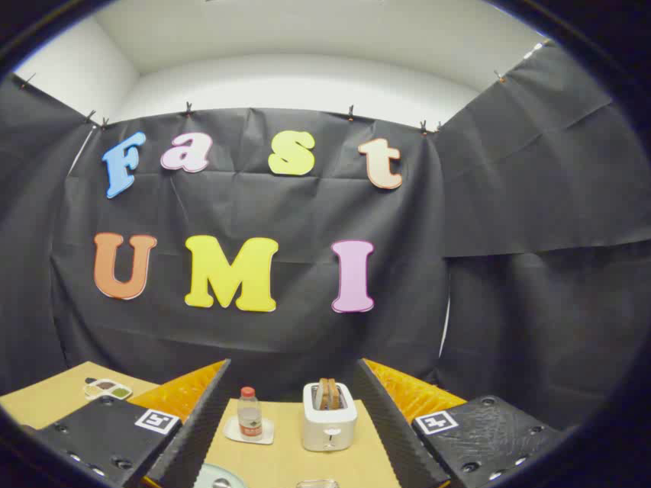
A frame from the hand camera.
Question: What's the z-distance of the small white saucer at 266,435 from the camera?
Answer: 45.5 centimeters

Question: Tell me the distance from the viewpoint to the spot at pixel 262,91.
Answer: 111.1 centimeters

Question: What depth would a depth sensor at the camera report for the spot at pixel 350,169?
Answer: 105.4 centimeters

Question: Of the white toaster at 329,415 and the spot at pixel 446,155, which one is farther from the camera?
Answer: the spot at pixel 446,155

Question: Give the depth of the spot at pixel 122,318 relative to the camera.
Answer: 70.9 centimeters

Question: what depth is the spot at pixel 430,271 at
Answer: 94.5 centimeters

Question: From where this photo was taken, how far away is the spot at pixel 259,389?
Answer: 76.4 centimeters

Question: Next, the distance between the white toaster at 329,415 and the small white saucer at 266,435.
Answer: 23.9 centimeters

